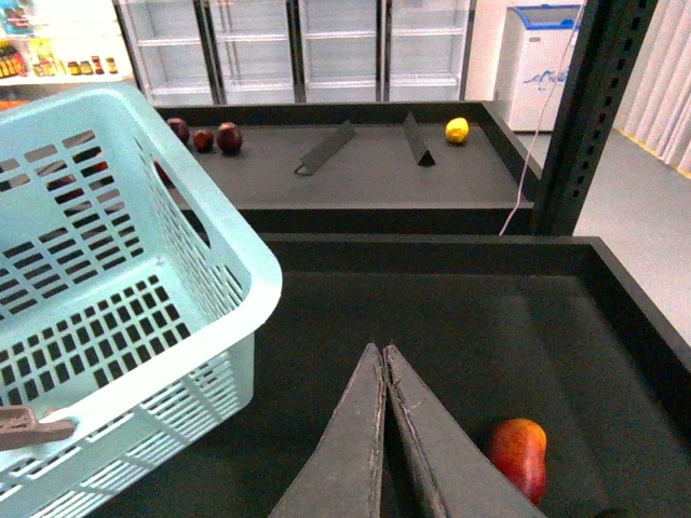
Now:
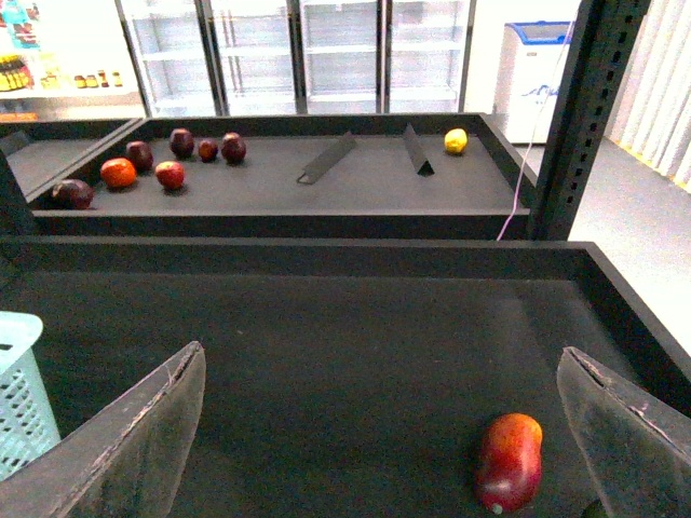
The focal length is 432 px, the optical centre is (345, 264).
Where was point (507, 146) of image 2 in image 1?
[510, 135]
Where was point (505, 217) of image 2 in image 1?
[509, 211]
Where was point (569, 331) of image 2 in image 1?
[574, 330]
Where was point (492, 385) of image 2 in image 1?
[495, 387]
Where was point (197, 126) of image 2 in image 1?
[192, 115]
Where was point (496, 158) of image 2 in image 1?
[498, 147]
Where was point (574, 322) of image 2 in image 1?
[579, 320]
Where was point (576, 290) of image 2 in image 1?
[580, 287]
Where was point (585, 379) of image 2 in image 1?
on the gripper
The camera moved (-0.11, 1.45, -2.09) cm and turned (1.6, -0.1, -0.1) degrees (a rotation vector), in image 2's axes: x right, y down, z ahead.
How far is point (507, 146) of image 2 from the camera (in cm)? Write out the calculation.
Same point in image 1: (510, 135)
Lens distortion: small
Without the rotation = (510, 135) rotated by (-1.6, 0.1, 0.1) degrees = (510, 148)
Disparity in x = 510 - 507 = 3 px, too small to triangulate
Estimated depth ~ 121.7 cm
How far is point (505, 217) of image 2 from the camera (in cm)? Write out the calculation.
Same point in image 1: (509, 211)
Lens distortion: small
Without the rotation = (509, 211) rotated by (-1.6, 0.1, 0.1) degrees = (509, 223)
Disparity in y = 223 - 217 = 6 px, too small to triangulate
Estimated depth ~ 86.4 cm
